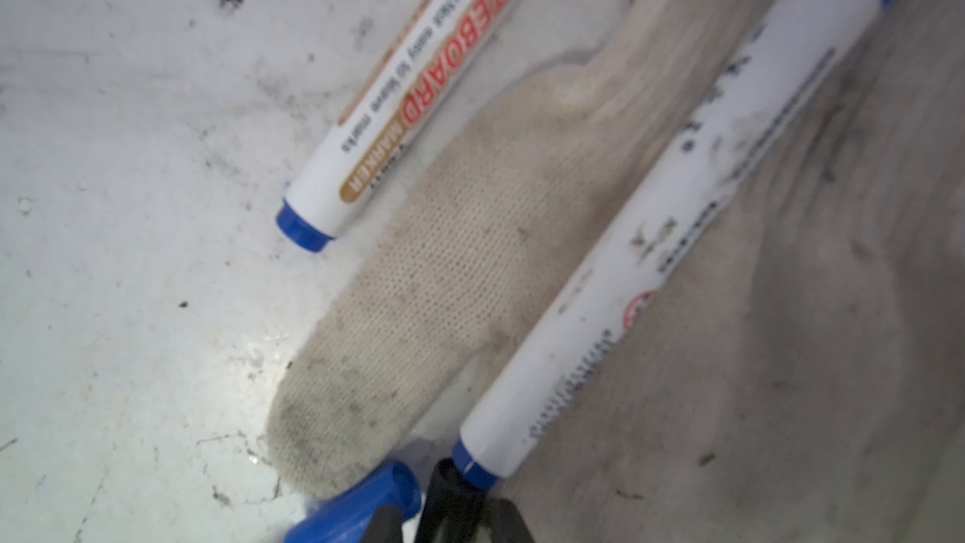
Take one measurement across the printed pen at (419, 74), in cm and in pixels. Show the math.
True size: about 1.3 cm
Edges: (386, 51), (446, 94)
Size in the image = sqrt((446 - 386)^2 + (94 - 51)^2) = 74 px
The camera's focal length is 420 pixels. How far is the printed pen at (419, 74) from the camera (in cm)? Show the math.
Distance = focal length * true size / size in the image = 420 * 1.3 / 74 = 7.4 cm
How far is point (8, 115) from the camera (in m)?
0.101
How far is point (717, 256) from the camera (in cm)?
8.2
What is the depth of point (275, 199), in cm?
9.8
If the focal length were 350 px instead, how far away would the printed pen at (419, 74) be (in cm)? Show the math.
Distance = focal length * true size / size in the image = 350 * 1.3 / 74 = 6.1 cm
